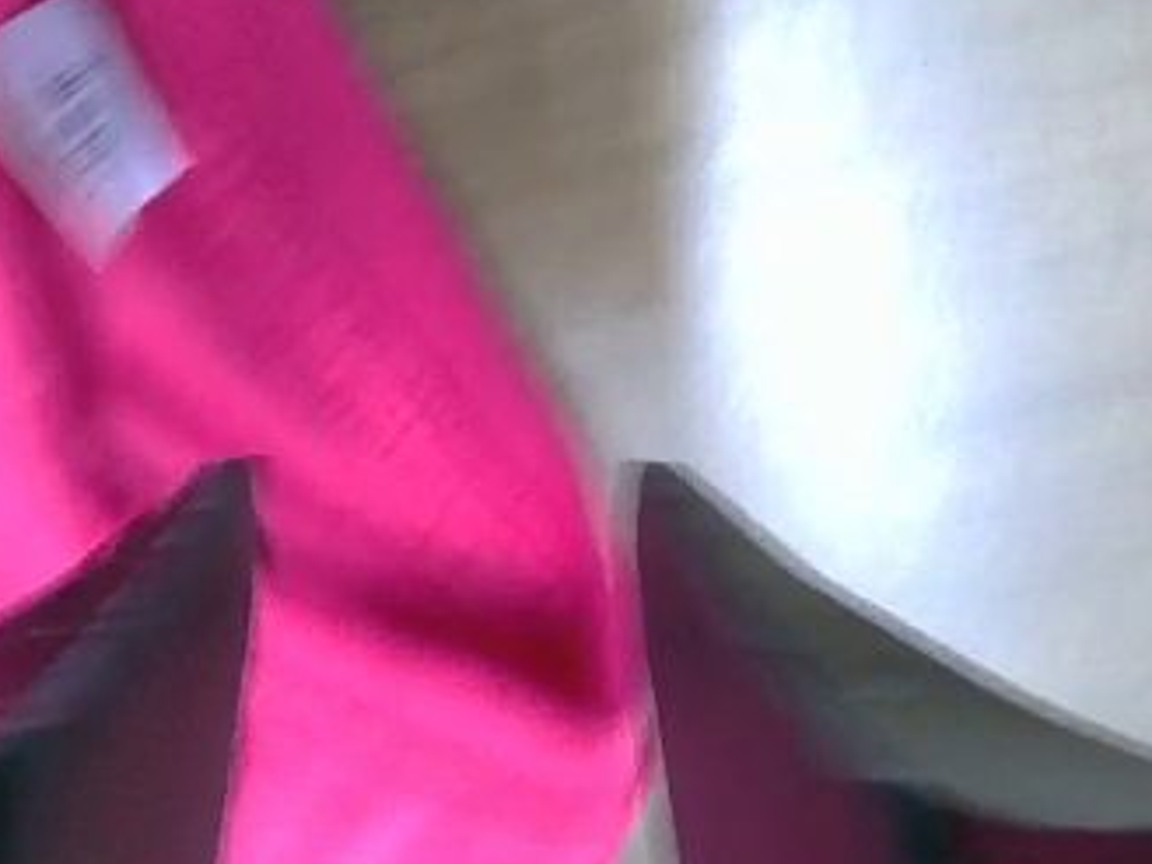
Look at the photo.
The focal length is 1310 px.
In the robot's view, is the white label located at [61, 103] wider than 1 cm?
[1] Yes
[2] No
[1] Yes
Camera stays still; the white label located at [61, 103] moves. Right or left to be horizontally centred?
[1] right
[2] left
[1] right
